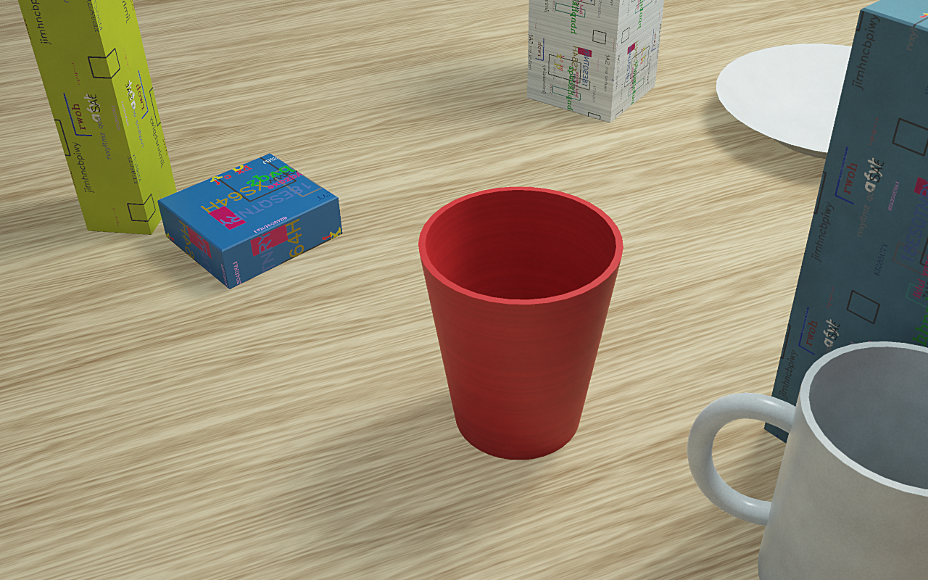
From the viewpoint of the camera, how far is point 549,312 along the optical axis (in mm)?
398

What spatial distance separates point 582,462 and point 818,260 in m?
0.14

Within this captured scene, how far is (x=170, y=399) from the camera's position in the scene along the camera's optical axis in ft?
1.65

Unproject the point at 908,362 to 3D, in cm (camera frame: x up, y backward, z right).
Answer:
(-2.8, -38.2, 16.9)

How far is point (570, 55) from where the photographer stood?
709mm

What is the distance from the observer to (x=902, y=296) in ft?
1.27

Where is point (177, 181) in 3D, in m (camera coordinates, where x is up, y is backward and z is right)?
(0.072, -0.669, -0.190)

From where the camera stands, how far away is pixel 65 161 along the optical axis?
69.3 cm

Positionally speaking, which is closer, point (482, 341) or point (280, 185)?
point (482, 341)

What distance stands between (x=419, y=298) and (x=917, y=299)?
26.9cm

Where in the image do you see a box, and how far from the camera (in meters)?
(250,219), 0.581 meters

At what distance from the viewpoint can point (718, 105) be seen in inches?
29.04

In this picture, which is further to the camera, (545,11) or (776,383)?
(545,11)

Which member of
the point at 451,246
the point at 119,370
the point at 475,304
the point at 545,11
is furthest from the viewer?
the point at 545,11

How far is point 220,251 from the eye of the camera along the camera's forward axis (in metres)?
0.56

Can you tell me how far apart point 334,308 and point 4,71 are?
16.99 inches

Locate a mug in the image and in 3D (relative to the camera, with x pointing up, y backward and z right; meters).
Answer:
(825, 487), at (-0.068, -0.347, 0.125)

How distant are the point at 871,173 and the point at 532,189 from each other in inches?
5.81

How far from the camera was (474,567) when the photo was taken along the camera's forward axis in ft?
1.38
